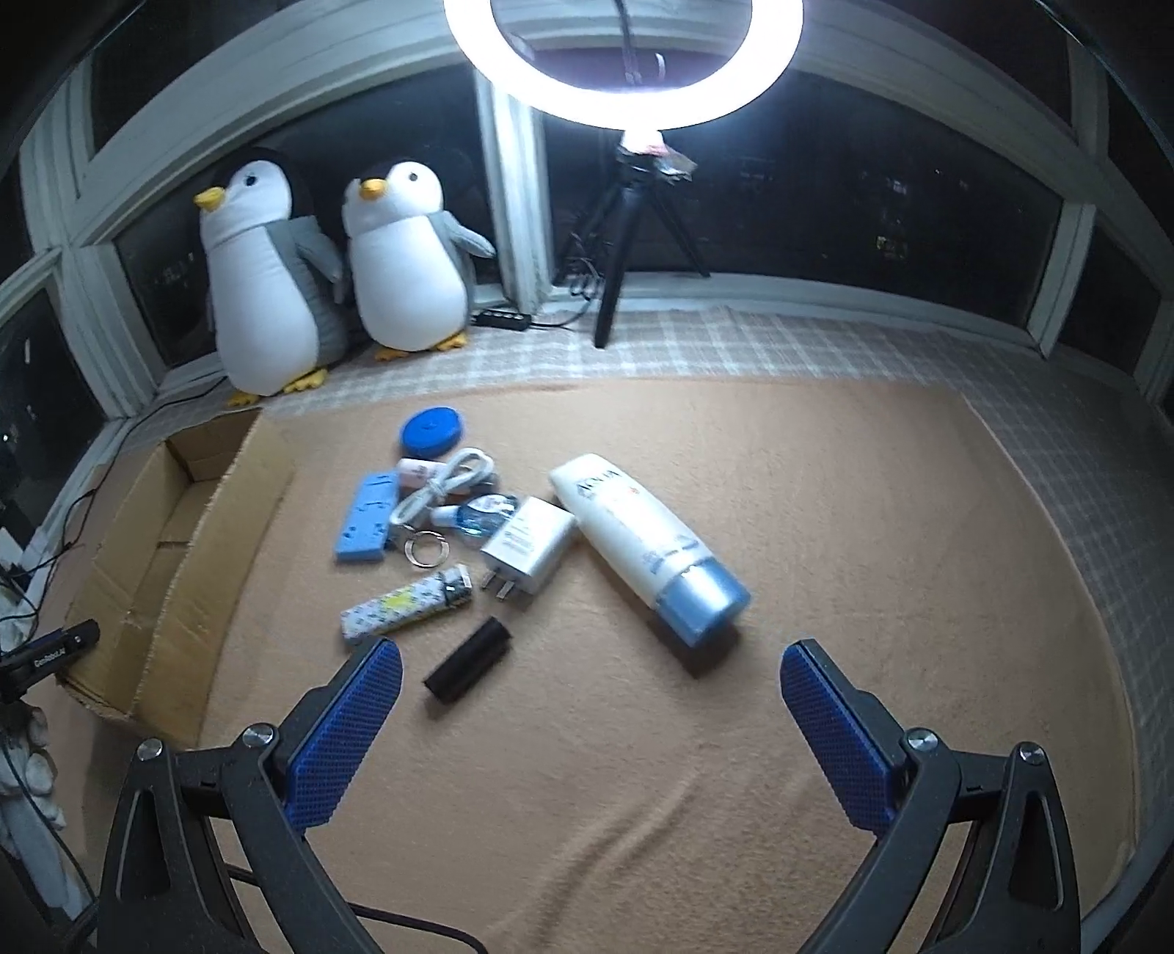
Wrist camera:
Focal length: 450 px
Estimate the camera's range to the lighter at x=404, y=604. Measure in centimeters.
23.6 cm.
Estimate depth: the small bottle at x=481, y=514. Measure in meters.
0.269 m.
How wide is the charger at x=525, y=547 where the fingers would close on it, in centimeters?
3.9 cm.
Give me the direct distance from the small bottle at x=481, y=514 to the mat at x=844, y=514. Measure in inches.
9.4 in.
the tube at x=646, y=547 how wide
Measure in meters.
0.046 m.
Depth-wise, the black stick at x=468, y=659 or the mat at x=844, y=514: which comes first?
The black stick.
